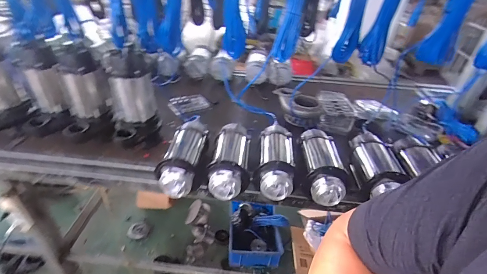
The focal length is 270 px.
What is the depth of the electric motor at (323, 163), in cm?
88.8
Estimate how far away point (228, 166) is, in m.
0.853
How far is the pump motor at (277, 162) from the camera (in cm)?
90.7
